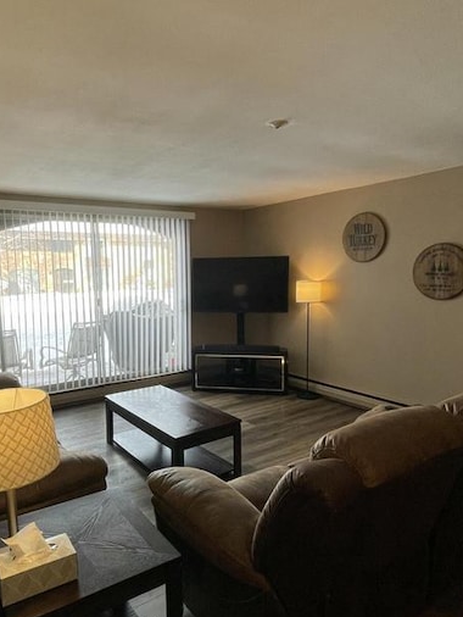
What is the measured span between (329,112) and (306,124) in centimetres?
19

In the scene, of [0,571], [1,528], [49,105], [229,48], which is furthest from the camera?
[49,105]

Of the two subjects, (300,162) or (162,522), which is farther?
(300,162)

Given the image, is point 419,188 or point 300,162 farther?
point 419,188

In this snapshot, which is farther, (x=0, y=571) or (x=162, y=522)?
(x=162, y=522)

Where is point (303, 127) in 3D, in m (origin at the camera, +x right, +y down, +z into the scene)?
(0.40, -1.05, 2.54)

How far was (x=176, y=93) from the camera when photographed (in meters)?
1.94

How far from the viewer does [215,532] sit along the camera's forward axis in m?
1.39

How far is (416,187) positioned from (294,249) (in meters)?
1.54

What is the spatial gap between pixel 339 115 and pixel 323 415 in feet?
9.56

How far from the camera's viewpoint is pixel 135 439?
3.43m

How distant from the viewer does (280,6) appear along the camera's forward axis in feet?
4.49

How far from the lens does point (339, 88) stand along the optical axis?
79.8 inches

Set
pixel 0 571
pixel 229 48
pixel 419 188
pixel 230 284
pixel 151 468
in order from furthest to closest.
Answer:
pixel 230 284, pixel 419 188, pixel 151 468, pixel 229 48, pixel 0 571

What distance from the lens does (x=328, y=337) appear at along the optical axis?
4931 mm

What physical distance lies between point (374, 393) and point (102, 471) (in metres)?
3.30

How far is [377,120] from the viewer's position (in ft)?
8.17

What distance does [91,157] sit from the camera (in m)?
2.89

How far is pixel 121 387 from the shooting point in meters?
4.83

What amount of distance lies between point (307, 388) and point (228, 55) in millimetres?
4075

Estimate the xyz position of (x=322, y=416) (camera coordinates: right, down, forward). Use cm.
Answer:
(88, 111, 428)

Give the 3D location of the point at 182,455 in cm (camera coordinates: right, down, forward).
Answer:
(-35, 100, 271)

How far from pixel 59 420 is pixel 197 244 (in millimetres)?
2810
